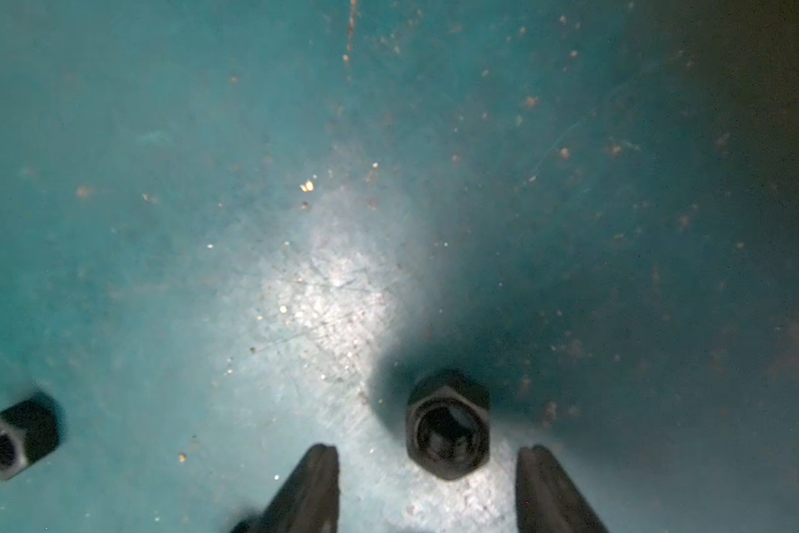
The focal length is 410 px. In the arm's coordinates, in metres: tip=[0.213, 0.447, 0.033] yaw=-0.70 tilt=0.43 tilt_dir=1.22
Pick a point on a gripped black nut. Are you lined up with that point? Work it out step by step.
Gripped black nut: at (18, 435)
Going straight down, the gripper lands at: (422, 459)
Error right in the image ≈ -0.120 m
Error up in the image ≈ -0.007 m, after correcting for the viewing angle (in raw pixels, the point is above the landing spot)
Image right, in the arm's axes = (cos(yaw), sin(yaw)) = (cos(-0.70), sin(-0.70)) = (0.765, -0.644)
Image up, in the arm's axes = (-sin(yaw), cos(yaw)) = (0.644, 0.765)
Move = error right × image right + error up × image up = -0.120 × (0.765, -0.644) + (-0.007) × (0.644, 0.765) = (-0.096, 0.072) m
Target = tip + move = (0.213, 0.447) + (-0.096, 0.072) = (0.117, 0.519) m
Distance to move = √((-0.096)² + 0.072²) = 0.120 m
Lined up (within 0.02 m)? 0.120 ≥ 0.02, so no
